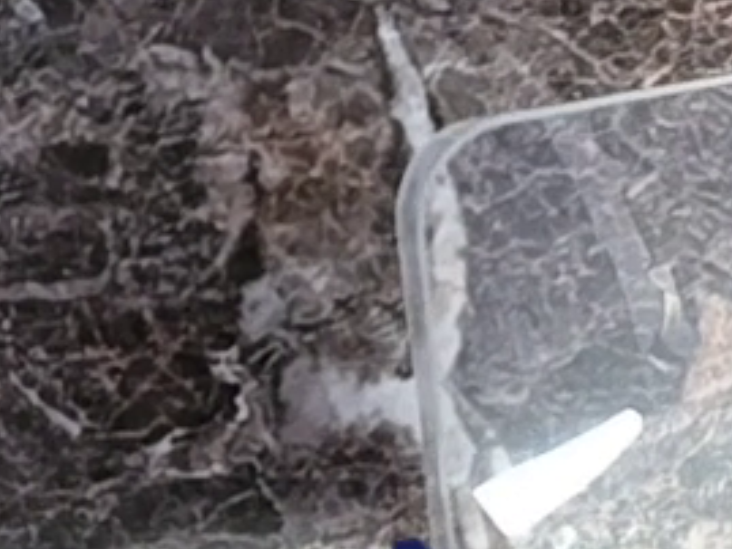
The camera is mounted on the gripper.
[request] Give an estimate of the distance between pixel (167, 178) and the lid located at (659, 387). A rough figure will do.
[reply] 3 in
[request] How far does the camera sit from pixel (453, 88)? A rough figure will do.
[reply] 4 in
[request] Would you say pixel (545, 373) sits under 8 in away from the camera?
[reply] yes
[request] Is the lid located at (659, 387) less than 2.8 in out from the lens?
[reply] no
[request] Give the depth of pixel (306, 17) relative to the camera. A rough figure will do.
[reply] 4 in
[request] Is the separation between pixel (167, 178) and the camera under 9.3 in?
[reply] yes
